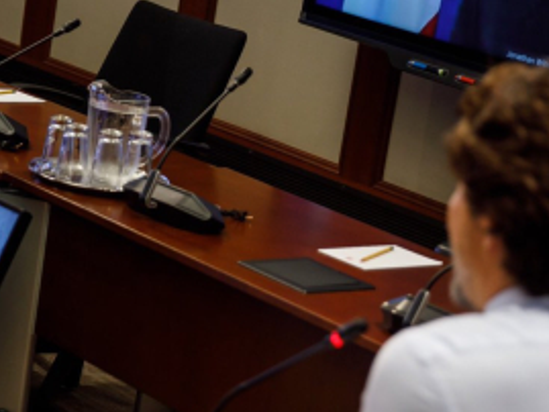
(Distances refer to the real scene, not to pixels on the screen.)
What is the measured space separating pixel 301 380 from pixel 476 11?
7.69 feet

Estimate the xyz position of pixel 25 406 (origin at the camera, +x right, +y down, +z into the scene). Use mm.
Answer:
(-487, 393, 2796)

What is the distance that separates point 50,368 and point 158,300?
1.03 m

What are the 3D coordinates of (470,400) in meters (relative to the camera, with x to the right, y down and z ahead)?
(0.17, 0.16, 1.23)

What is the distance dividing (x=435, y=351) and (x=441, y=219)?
3688 mm

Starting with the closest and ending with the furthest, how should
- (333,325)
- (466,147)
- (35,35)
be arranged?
(466,147)
(333,325)
(35,35)

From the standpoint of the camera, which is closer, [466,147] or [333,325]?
[466,147]

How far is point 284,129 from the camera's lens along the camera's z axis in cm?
542

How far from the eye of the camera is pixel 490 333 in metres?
1.27

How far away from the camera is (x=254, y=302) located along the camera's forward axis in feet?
8.44

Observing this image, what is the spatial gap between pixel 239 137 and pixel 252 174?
0.52 ft

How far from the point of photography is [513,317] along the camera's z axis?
129 centimetres

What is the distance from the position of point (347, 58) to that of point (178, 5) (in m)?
0.87

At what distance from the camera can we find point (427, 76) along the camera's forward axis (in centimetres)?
463

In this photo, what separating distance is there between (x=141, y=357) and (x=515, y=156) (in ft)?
5.34

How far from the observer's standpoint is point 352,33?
15.9ft

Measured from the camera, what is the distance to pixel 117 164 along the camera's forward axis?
2.97 metres

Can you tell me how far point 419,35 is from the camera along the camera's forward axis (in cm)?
471

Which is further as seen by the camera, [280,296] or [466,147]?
[280,296]

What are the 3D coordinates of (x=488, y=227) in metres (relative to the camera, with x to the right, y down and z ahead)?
(0.19, 0.02, 1.32)

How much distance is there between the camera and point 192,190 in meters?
3.10

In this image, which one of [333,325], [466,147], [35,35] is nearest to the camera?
[466,147]
